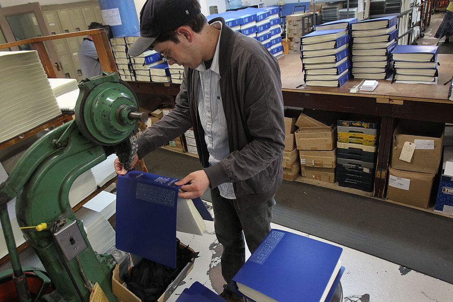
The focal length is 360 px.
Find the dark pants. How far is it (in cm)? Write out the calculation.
Location: (235, 229)
Edges: (228, 289), (242, 208)
Apparent size = √((242 - 228)² + (289 - 208)²) = 82 px
Real size ≈ 35.5 cm
Distance = focal length × real size / apparent size = 360 × 35.5 / 82 = 155.9 cm
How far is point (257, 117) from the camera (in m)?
1.200
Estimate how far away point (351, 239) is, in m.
2.081
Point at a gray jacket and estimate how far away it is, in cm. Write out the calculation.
Location: (241, 119)
Edges: (222, 19), (240, 208)
Apparent size = √((240 - 222)² + (208 - 19)²) = 190 px
Real size ≈ 64.9 cm
Distance = focal length × real size / apparent size = 360 × 64.9 / 190 = 123.0 cm
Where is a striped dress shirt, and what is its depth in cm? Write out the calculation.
Location: (214, 115)
Edges: (211, 24), (224, 196)
Apparent size = √((224 - 211)² + (196 - 24)²) = 172 px
Real size ≈ 64.7 cm
Distance = focal length × real size / apparent size = 360 × 64.7 / 172 = 135.4 cm
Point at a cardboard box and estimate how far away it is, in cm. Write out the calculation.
Location: (423, 146)
Edges: (411, 170), (426, 121)
Apparent size = √((426 - 411)² + (170 - 121)²) = 51 px
Real size ≈ 30.3 cm
Distance = focal length × real size / apparent size = 360 × 30.3 / 51 = 213.9 cm
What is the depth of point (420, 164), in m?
2.131
